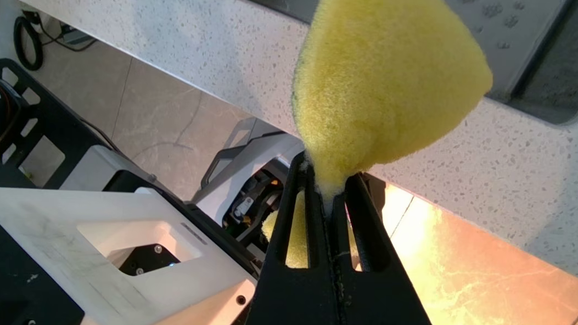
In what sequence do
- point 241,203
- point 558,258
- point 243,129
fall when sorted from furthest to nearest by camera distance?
point 243,129 → point 241,203 → point 558,258

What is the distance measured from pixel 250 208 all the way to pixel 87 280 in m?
0.919

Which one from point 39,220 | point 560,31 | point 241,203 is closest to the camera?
point 39,220

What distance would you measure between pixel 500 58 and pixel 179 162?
49.12 inches

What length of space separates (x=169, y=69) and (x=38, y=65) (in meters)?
1.672

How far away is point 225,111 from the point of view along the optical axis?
136.4cm

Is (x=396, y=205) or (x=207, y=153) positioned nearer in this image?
(x=396, y=205)

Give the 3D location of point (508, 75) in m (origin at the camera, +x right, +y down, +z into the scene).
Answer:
(0.283, -0.112, 0.459)

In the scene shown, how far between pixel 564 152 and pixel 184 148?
134.0 cm

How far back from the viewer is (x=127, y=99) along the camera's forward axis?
1524 millimetres

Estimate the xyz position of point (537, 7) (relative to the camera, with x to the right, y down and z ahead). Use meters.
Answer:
(0.311, -0.194, 0.448)

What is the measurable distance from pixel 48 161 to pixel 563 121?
58.5 cm

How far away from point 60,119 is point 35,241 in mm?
328

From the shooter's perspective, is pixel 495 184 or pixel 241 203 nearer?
pixel 495 184

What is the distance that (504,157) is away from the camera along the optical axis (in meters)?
0.292

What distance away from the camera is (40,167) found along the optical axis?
48.0 centimetres

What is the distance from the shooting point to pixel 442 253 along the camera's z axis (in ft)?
3.727

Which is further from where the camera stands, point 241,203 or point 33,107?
point 241,203

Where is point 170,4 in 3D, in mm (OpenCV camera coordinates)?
(-127, -168, 382)

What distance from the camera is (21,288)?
0.187 meters

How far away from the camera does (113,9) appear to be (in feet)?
1.346

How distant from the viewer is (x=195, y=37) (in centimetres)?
37.7

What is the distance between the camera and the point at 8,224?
209 millimetres
